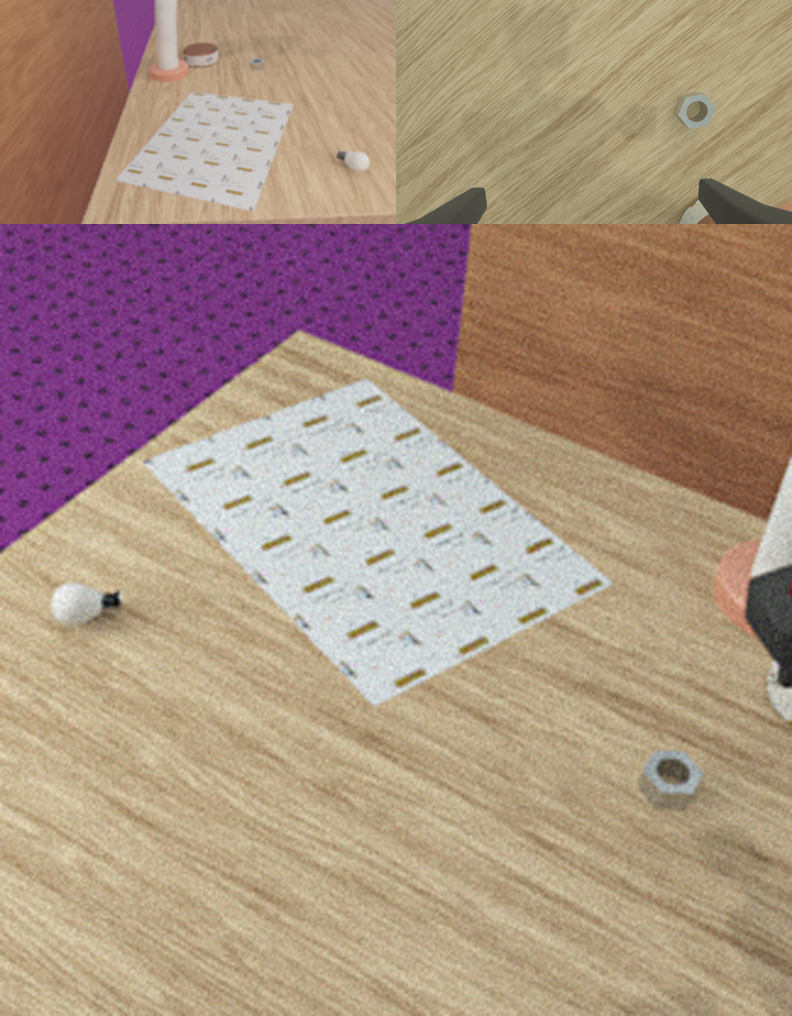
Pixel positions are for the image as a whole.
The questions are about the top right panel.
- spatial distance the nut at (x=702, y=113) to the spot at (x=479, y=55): 0.231 m
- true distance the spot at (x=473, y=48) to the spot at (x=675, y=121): 0.218 m
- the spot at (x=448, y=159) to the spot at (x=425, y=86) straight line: 0.080 m
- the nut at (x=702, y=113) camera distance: 0.244 m
